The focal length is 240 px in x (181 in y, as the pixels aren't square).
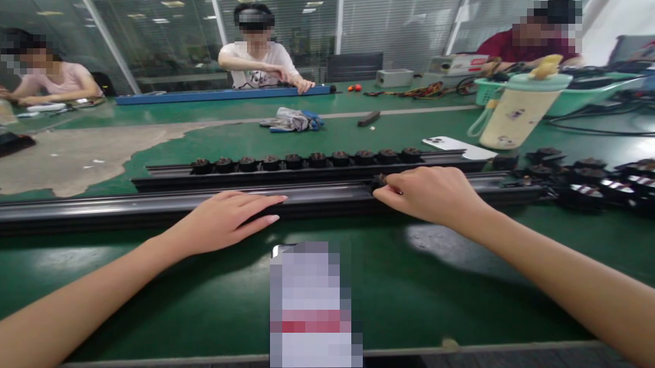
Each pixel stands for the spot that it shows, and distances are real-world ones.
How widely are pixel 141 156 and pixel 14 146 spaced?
423 mm

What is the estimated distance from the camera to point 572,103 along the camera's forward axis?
0.804 meters

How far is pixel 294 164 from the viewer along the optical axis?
437 millimetres

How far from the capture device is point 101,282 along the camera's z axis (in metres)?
0.188

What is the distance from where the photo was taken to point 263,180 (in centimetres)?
41.8

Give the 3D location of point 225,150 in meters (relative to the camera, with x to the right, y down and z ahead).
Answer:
(-0.266, -0.118, 0.590)

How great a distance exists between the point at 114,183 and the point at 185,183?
7.45 inches

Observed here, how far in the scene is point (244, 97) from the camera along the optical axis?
3.868 feet

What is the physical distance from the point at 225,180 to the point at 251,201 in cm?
15.0

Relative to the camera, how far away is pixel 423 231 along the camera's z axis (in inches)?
14.02

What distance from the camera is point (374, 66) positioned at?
2.079m

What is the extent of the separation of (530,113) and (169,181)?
0.702 meters

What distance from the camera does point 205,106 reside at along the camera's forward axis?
1.230 m

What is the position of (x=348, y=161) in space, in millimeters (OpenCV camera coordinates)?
(36, -55, 448)

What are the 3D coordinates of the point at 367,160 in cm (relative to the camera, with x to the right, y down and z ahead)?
(7.0, -5.6, 45.0)

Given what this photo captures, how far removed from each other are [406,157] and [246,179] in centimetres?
29.8

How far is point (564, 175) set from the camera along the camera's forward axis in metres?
0.475
